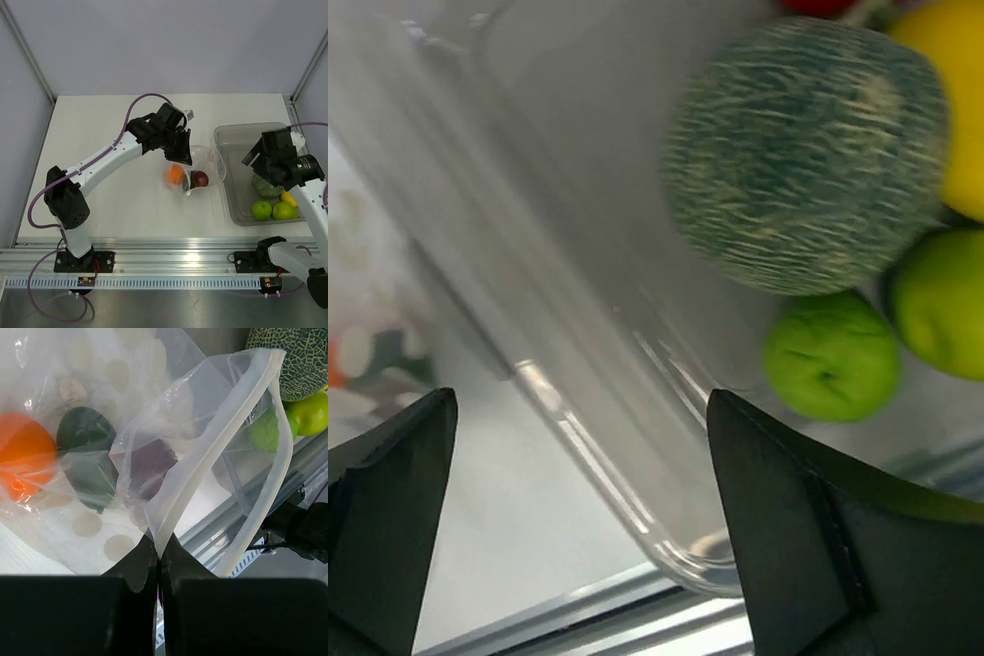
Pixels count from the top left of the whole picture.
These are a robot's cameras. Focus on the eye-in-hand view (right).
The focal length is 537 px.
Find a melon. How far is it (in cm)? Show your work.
Pixel: (808, 150)
Opposite edges: (664, 139), (944, 175)
Apparent size = sqrt((944 - 664)**2 + (175 - 139)**2) = 282 px
Physical size ~ 10.7 cm
Depth = focal length * physical size / apparent size = 537 * 10.7 / 282 = 20.4 cm
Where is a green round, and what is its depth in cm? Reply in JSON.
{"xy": [831, 357], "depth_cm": 25.5}
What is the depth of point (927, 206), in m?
0.20
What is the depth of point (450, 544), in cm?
43.8
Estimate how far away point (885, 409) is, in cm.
31.6
